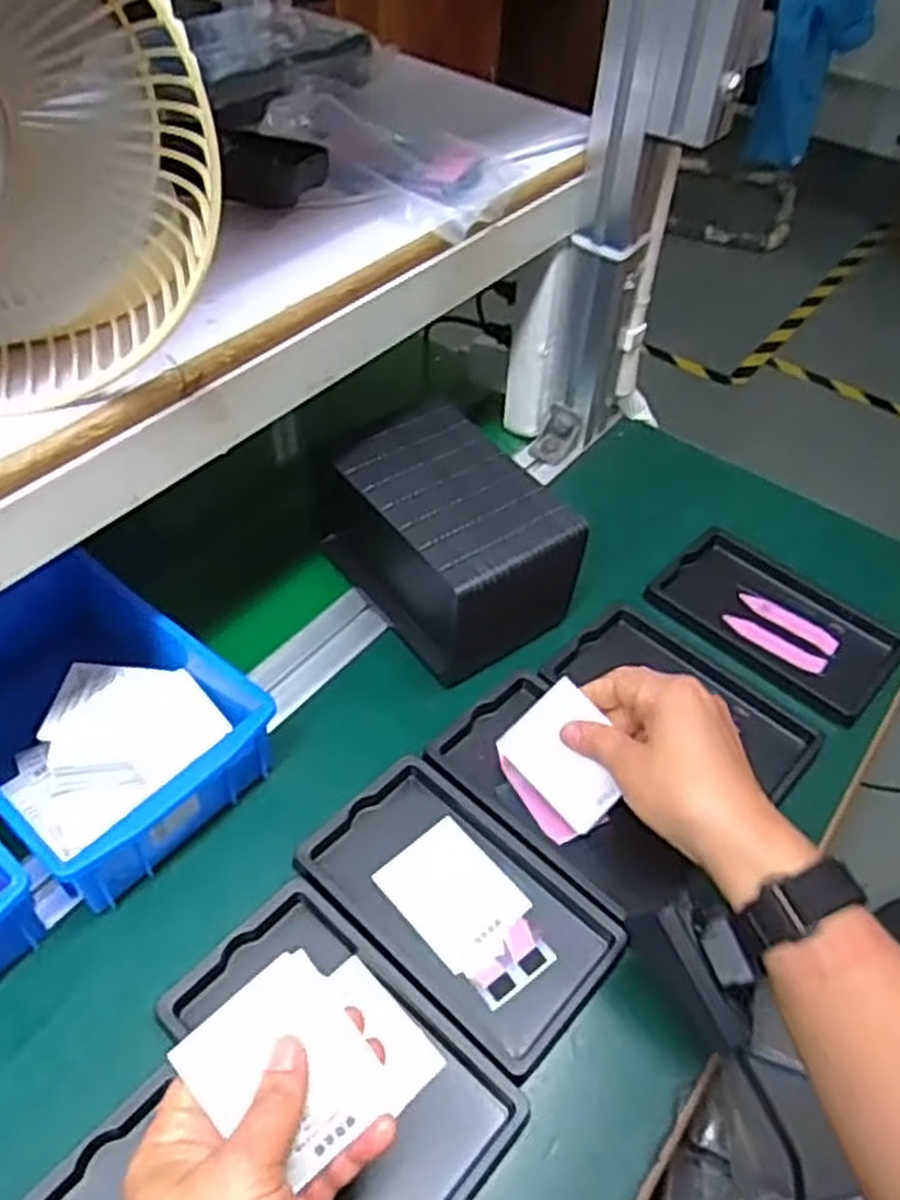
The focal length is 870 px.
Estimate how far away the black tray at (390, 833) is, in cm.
46.4
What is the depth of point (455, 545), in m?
0.528
